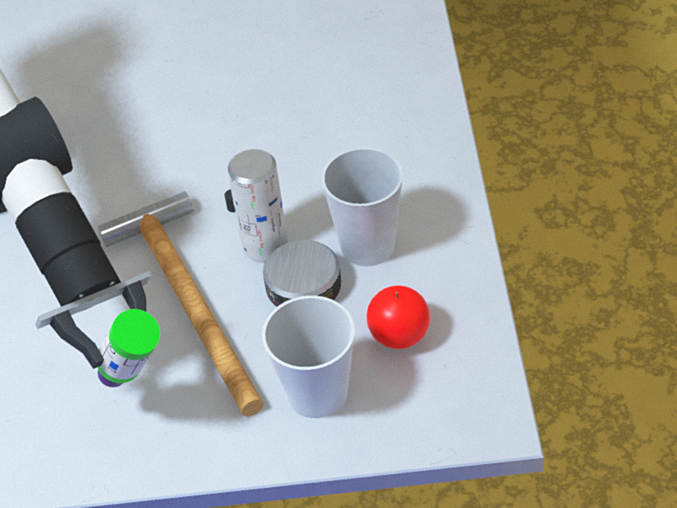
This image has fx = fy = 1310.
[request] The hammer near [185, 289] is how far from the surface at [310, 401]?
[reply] approximately 0.7 feet
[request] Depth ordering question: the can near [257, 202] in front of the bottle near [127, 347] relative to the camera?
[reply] no
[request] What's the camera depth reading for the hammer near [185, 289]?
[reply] approximately 4.7 feet
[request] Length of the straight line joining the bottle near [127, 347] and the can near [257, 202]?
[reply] approximately 0.9 feet
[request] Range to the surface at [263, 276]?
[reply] approximately 4.7 feet
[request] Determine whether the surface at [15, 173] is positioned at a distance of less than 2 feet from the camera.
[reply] no
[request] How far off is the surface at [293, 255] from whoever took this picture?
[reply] approximately 4.8 feet
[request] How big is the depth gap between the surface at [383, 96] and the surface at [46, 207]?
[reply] approximately 1.3 feet
